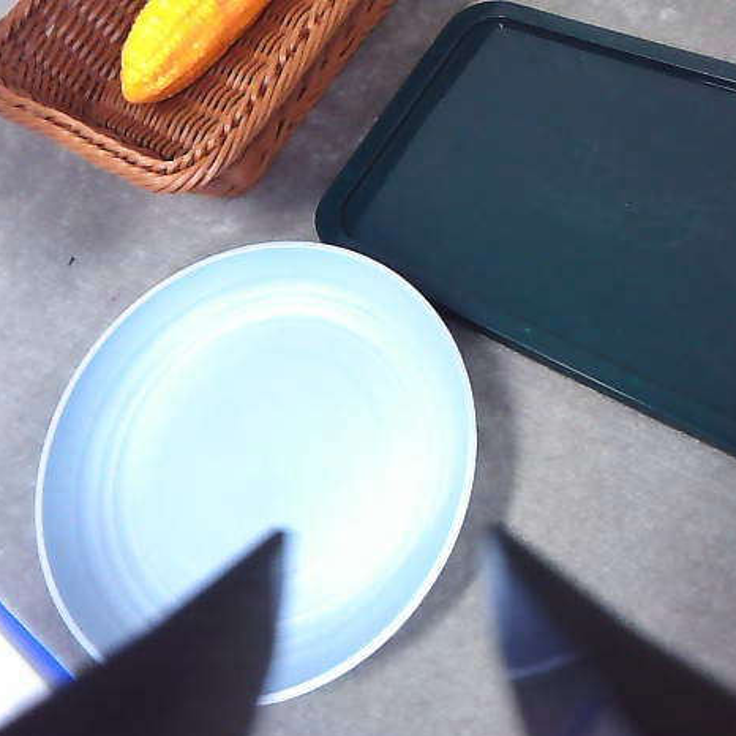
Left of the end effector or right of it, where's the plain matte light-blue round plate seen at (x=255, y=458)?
Left
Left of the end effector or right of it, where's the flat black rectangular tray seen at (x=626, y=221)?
Right
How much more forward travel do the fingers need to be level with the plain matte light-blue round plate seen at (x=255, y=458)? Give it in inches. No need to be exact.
7 inches
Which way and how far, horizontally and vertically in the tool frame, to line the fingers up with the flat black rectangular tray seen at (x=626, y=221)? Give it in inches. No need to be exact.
Right: 4 inches, up: 1 inch
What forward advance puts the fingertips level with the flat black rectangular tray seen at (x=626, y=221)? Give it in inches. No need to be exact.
8 inches
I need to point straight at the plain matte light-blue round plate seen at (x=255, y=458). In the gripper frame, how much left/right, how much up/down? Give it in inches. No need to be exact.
Left: 2 inches, down: 3 inches
